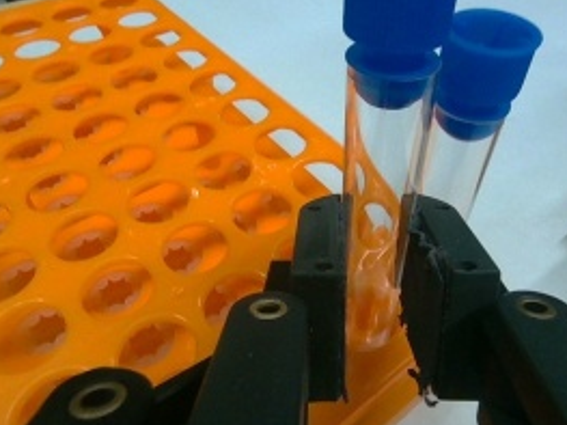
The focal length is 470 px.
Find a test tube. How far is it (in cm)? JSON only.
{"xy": [492, 42], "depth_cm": 7.9}
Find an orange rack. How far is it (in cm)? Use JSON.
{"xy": [102, 171], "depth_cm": 15.0}
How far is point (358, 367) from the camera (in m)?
0.10
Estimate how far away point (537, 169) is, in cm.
23.2
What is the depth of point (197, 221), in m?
0.14
